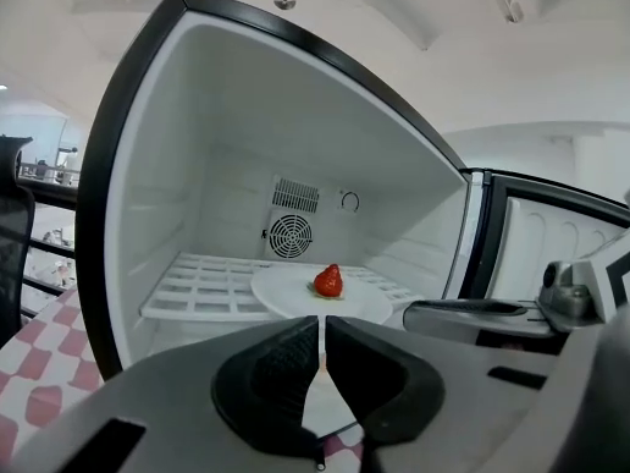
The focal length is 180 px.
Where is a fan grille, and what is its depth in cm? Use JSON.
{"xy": [291, 231], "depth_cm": 31.8}
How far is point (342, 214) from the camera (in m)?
0.381
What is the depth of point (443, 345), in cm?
6.1
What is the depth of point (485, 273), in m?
0.202
